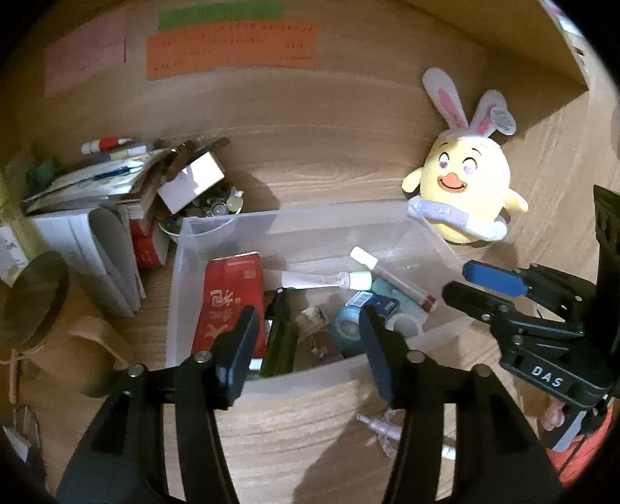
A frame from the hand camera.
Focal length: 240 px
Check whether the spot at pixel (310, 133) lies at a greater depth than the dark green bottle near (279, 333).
yes
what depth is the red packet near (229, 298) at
I'd say 19.0 centimeters.
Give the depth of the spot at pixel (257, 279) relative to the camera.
20.5 centimeters.
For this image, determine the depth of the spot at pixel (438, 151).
Maybe 30.5 centimeters.
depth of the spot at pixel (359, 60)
Roughly 23.5 centimeters from the viewpoint.
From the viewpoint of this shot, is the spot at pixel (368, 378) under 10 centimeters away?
no
